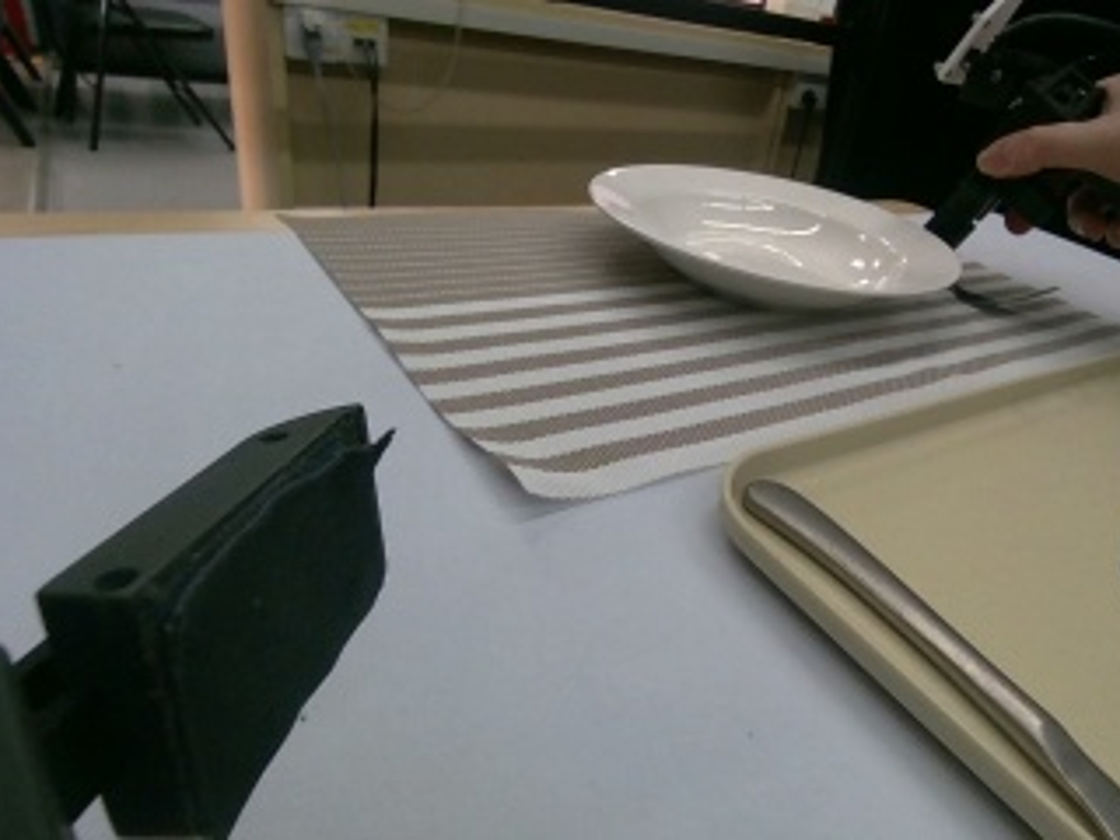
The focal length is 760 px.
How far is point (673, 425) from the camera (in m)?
0.286
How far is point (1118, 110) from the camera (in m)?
0.414
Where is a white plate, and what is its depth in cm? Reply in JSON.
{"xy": [782, 243], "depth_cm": 49.1}
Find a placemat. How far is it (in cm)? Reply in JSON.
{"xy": [614, 376], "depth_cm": 31.1}
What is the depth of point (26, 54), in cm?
272.1
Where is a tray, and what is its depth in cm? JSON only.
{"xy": [978, 484], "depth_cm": 28.2}
